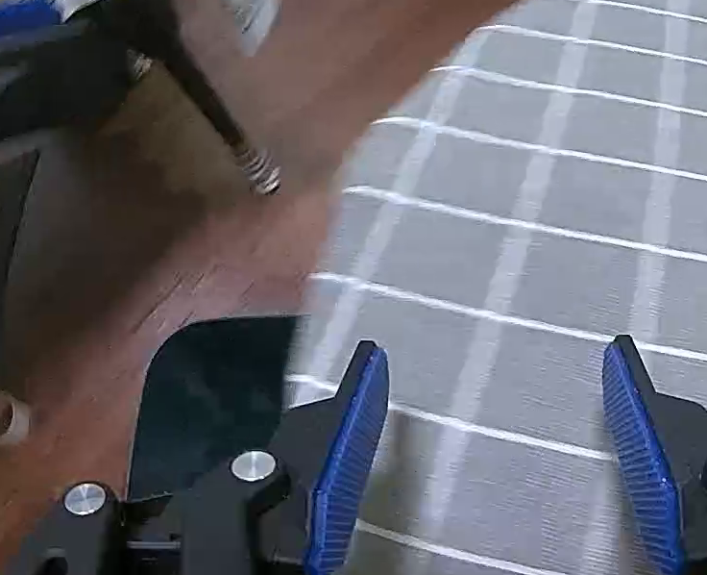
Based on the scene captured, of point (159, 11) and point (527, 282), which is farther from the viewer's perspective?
point (159, 11)

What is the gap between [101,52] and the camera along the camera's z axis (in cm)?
10.4

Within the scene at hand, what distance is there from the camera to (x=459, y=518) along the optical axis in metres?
0.133

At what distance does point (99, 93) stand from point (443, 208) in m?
0.110

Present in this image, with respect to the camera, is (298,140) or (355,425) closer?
(355,425)

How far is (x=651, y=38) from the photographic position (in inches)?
7.96

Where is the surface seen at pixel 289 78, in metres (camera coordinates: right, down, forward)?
(-0.132, -0.388, 1.071)

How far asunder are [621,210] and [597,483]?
8.4 cm

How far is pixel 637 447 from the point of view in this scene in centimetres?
8.9

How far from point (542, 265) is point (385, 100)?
2.866ft

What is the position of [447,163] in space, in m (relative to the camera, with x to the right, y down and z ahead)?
(0.030, -0.040, 0.189)

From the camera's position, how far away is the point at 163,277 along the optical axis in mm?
885

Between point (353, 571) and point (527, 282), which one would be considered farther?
point (527, 282)

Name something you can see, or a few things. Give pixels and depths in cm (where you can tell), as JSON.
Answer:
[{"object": "tape ring", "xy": [7, 420]}, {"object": "bin", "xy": [218, 406], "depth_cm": 49.8}]

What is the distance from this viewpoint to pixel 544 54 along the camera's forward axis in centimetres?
20.9

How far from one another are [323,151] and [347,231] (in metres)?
0.791

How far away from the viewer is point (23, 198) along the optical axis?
107.7 cm

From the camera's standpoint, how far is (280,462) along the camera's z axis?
0.088 meters
